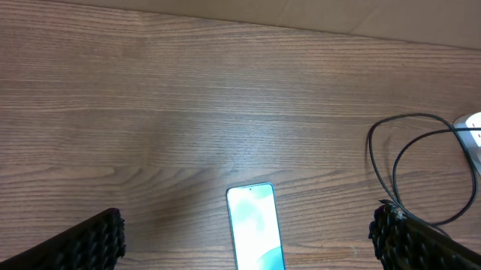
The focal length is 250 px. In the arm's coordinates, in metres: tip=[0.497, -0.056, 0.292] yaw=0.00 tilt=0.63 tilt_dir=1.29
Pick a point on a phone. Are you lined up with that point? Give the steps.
Phone: pixel (251, 199)
Going straight down, the gripper lands at: (201, 182)
Error right in the image ≈ 0.078 m
Error up in the image ≈ -0.024 m
Image right, in the arm's axes = (cos(yaw), sin(yaw)) = (cos(0.00), sin(0.00)) = (1.000, 0.000)
Image up, in the arm's axes = (-sin(yaw), cos(yaw)) = (0.000, 1.000)
Move = error right × image right + error up × image up = 0.078 × (1.000, 0.000) + (-0.024) × (0.000, 1.000) = (0.078, -0.024) m
New position = tip + move = (0.497, -0.056) + (0.078, -0.024) = (0.575, -0.080) m
Length of the move = √(0.078² + (-0.024)²) = 0.082 m
Lined up (within 0.02 m)? 0.082 ≥ 0.02, so no
